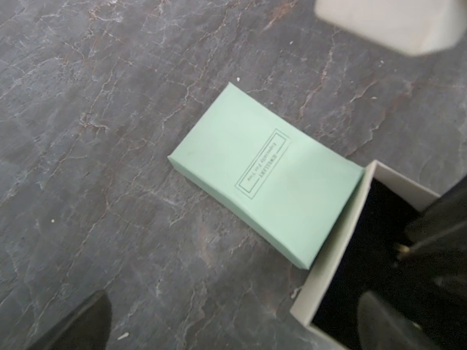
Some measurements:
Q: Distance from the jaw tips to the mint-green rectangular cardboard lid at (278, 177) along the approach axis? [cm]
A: 4.0 cm
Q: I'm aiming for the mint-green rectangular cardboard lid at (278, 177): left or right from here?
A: right
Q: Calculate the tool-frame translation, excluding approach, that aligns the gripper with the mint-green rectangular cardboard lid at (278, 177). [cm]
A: 1.9 cm right, then 2.4 cm up
